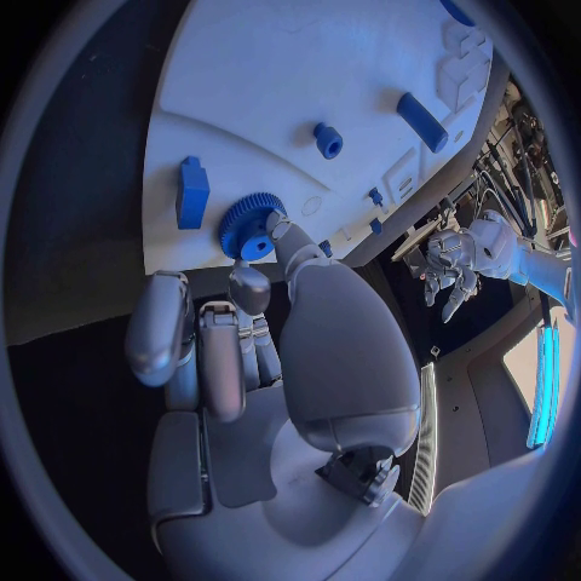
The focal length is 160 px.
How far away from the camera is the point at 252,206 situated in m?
0.110

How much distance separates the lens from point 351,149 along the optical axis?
96 mm

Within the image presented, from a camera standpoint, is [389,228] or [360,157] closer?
[360,157]

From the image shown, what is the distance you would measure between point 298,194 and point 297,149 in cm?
5.4

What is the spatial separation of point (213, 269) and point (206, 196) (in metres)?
0.112

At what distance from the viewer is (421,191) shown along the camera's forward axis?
268 mm

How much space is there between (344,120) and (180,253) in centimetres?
14.4

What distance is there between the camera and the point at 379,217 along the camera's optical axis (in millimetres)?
278

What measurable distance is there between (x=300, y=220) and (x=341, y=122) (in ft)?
0.329

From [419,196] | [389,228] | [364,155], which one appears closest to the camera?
[364,155]

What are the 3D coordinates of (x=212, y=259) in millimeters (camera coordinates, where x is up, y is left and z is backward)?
(25, 73, -151)

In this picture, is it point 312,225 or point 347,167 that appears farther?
point 312,225

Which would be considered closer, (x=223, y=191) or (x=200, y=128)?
(x=200, y=128)

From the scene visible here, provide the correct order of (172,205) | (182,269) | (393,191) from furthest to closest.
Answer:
1. (393,191)
2. (182,269)
3. (172,205)

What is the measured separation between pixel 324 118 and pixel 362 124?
0.107 ft

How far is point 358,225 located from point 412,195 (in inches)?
6.20

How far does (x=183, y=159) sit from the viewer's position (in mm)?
64

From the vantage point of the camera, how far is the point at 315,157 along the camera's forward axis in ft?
0.300

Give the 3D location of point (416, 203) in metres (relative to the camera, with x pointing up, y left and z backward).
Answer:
(0.184, -0.346, -0.326)

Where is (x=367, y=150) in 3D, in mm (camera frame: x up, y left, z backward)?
(90, -65, -103)

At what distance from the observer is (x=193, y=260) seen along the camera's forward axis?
0.446 feet

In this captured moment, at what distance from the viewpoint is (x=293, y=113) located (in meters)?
0.061

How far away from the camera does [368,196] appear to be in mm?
194
